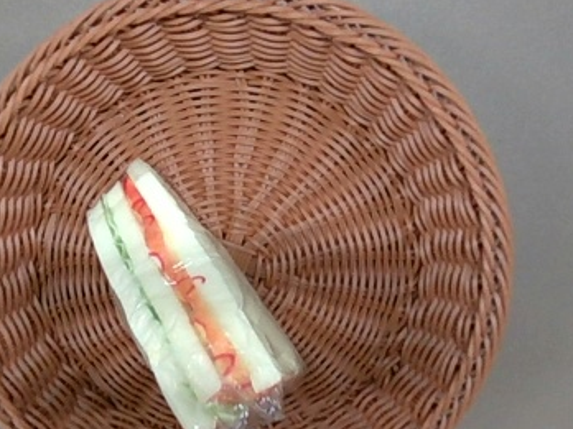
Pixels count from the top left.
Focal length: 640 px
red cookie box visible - no
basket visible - yes
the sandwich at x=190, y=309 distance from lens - 277 mm
